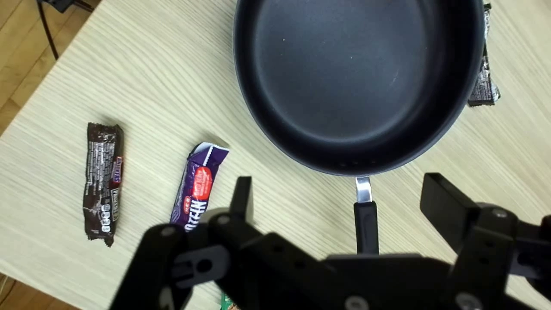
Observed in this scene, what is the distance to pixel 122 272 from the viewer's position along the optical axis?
388mm

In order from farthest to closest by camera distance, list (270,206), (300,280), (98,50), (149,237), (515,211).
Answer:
(515,211)
(270,206)
(98,50)
(149,237)
(300,280)

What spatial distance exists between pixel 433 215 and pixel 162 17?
0.320 metres

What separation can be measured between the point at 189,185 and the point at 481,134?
40.6 centimetres

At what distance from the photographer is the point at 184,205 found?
0.357m

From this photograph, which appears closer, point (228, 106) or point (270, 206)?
point (228, 106)

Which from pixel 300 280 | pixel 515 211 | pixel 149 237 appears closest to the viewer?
pixel 300 280

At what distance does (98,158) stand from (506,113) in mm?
529

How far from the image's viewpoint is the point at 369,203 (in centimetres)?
35.7

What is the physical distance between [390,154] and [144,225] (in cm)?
31.0

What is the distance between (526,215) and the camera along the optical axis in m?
0.500

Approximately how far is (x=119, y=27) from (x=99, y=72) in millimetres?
52

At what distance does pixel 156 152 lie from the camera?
0.364 meters

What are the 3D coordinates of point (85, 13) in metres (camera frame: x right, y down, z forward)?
(-0.582, -0.415, 0.945)

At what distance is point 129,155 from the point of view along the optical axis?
35.8cm

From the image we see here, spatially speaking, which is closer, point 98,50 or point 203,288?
point 98,50

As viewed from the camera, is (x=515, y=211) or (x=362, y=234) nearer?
(x=362, y=234)

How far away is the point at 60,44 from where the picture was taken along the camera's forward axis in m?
0.951

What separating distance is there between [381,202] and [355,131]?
11.5 cm

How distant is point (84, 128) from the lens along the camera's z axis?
0.342 m

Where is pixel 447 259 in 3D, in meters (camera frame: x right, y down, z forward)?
(0.264, 0.168, 0.489)

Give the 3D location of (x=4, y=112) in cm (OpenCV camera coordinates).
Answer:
(-83.7, -11.9, 96.1)

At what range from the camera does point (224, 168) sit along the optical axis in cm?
38.4
